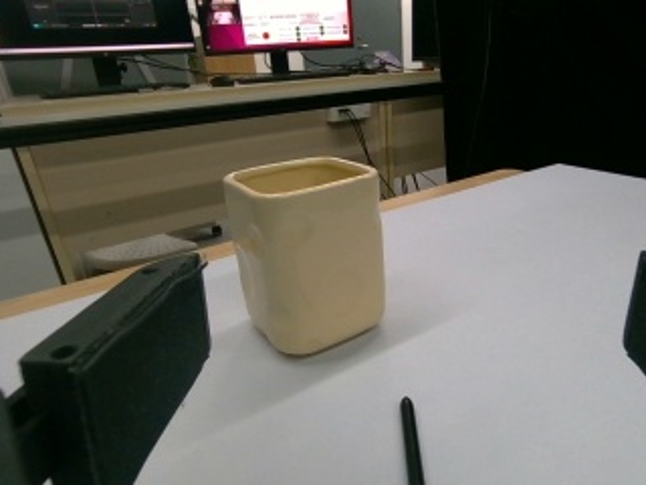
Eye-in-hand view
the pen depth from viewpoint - 23 cm.
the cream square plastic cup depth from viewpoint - 24 cm.
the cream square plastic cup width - 10 cm.
